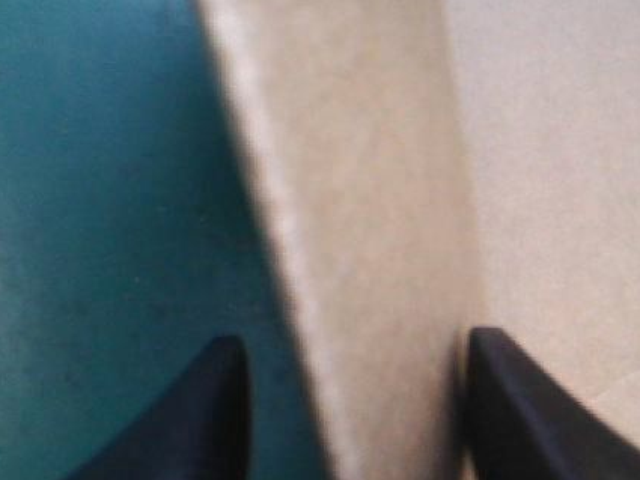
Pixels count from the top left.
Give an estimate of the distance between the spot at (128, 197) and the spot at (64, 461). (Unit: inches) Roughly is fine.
3 inches
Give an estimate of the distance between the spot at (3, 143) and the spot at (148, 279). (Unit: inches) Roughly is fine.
2 inches
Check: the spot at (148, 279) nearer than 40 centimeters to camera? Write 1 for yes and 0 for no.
1
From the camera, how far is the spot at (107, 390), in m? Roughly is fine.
0.19 meters
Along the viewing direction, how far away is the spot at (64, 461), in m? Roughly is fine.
0.20 meters
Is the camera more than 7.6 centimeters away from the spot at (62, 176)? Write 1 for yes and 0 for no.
1
